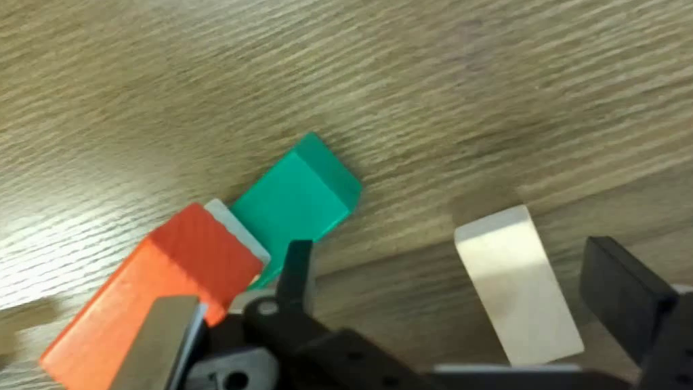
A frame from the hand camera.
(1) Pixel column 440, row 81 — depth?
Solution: Approximately 7.0 inches.
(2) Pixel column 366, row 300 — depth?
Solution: Approximately 8.3 inches.
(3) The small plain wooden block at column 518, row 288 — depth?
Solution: Approximately 7.2 inches.
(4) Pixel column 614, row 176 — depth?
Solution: Approximately 7.0 inches.
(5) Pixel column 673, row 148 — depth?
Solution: Approximately 6.8 inches.
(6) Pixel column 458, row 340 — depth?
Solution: Approximately 8.3 inches.
